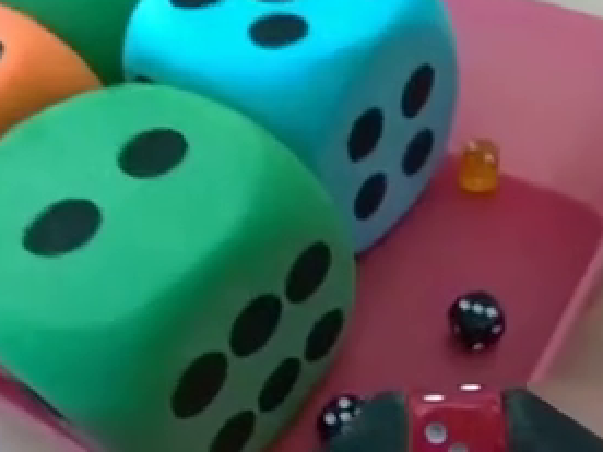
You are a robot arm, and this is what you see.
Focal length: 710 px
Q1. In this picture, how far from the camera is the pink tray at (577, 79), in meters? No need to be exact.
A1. about 0.23 meters

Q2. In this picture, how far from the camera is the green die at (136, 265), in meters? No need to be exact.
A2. about 0.15 meters

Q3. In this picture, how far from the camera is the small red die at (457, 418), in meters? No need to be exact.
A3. about 0.10 meters

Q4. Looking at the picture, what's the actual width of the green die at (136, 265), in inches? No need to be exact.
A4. about 4 inches

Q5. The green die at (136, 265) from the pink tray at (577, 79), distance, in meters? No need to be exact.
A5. about 0.15 meters

